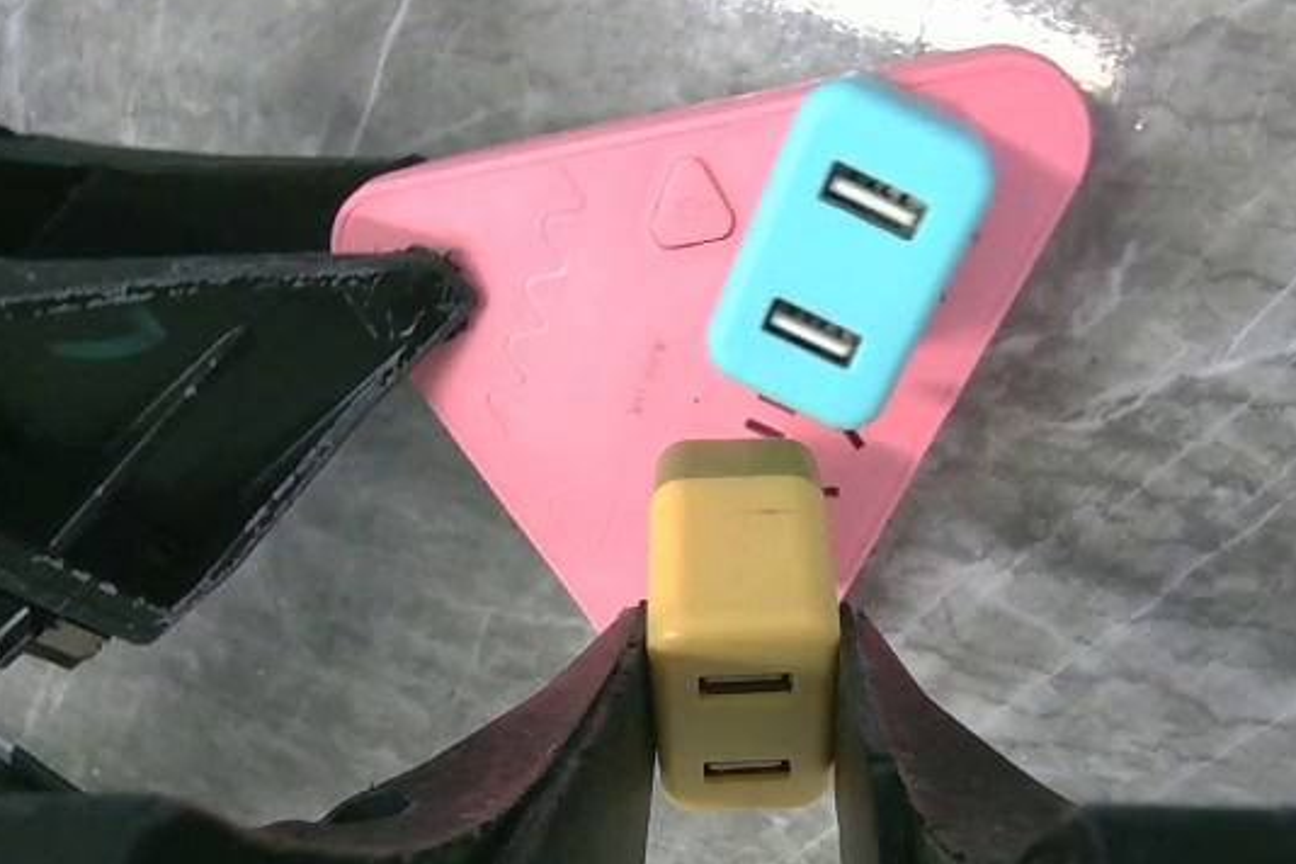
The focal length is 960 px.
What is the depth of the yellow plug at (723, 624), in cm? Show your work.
Actual size ≈ 2.5 cm
Edges: (649, 624), (838, 624)
Apparent size = 838 - 649 = 189 px
Depth = focal length · actual size / apparent size = 960 · 2.5 / 189 = 12.7 cm
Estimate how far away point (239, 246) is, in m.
0.189
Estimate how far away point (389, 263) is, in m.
0.165
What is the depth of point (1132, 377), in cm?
18.4
